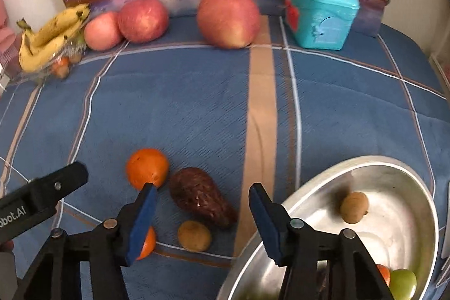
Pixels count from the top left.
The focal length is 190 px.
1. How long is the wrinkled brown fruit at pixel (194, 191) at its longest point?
Around 0.051m
